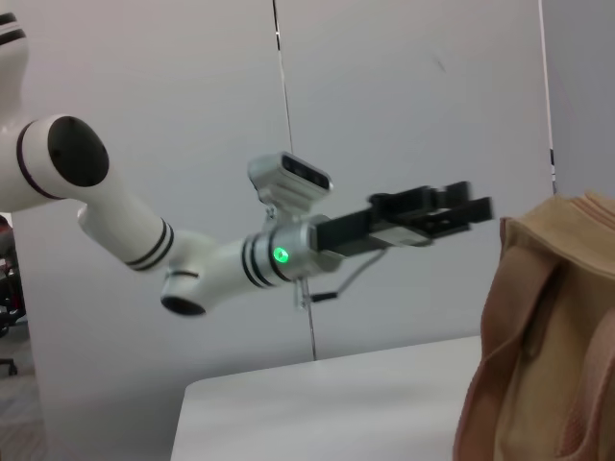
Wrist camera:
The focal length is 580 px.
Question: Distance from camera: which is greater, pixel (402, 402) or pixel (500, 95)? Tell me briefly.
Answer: I think pixel (500, 95).

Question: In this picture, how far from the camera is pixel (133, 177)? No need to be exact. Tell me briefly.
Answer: Depth: 85 cm.

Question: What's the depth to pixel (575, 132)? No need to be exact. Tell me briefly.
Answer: I'd estimate 88 cm.

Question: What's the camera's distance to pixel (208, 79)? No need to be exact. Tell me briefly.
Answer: It's about 85 cm away.

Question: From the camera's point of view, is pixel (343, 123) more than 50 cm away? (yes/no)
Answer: yes

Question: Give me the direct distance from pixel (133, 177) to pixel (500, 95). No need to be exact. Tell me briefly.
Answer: It's about 57 cm.

